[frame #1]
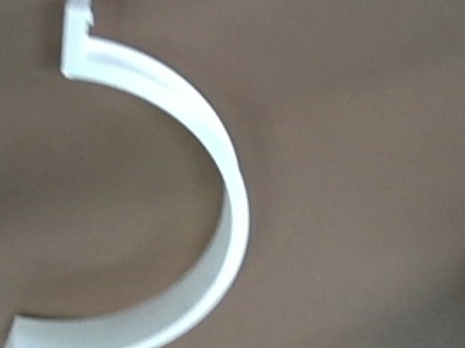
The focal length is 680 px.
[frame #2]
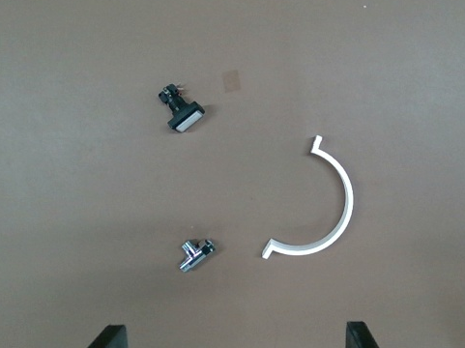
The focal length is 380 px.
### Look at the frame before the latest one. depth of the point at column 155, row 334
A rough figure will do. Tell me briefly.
Roughly 0.32 meters.

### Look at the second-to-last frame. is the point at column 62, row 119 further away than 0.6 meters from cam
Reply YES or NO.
NO.

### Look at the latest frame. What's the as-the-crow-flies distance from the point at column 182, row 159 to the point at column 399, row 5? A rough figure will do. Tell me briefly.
0.38 meters or so.

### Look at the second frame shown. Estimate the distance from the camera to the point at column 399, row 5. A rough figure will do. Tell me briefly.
Depth: 0.52 meters.

